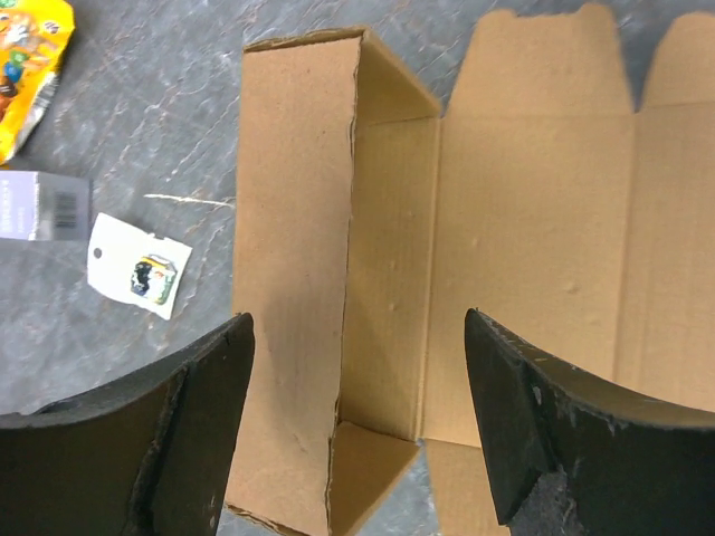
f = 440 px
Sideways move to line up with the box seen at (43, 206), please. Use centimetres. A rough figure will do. For the box seen at (43, 206): 20 cm left.
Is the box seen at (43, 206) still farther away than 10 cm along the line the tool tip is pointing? yes
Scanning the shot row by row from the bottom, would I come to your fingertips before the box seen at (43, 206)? Yes.
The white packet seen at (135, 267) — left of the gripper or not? yes
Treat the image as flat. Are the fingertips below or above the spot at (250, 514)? The fingertips appear above the spot at (250, 514) in the image.
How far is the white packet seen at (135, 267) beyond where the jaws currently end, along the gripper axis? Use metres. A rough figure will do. Approx. 0.10 m.
